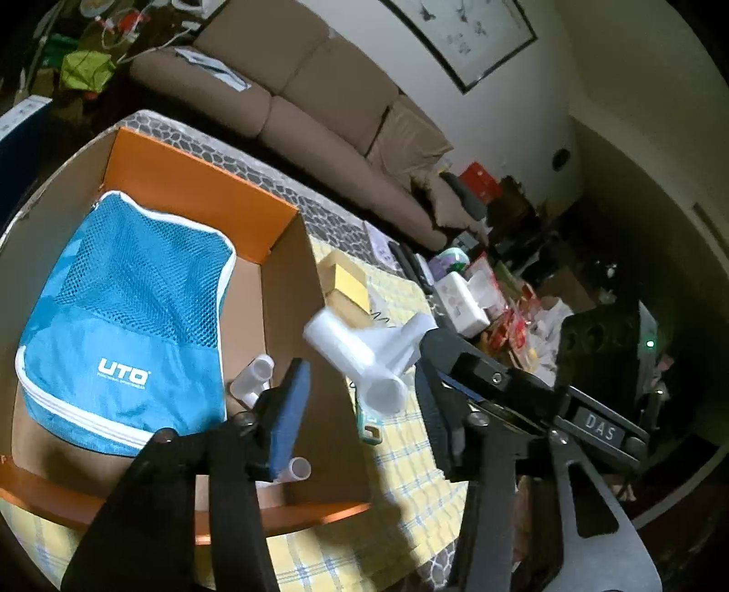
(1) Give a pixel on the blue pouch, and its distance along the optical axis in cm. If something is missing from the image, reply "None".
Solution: <123, 319>, 15cm
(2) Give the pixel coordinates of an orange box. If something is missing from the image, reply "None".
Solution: <201, 182>
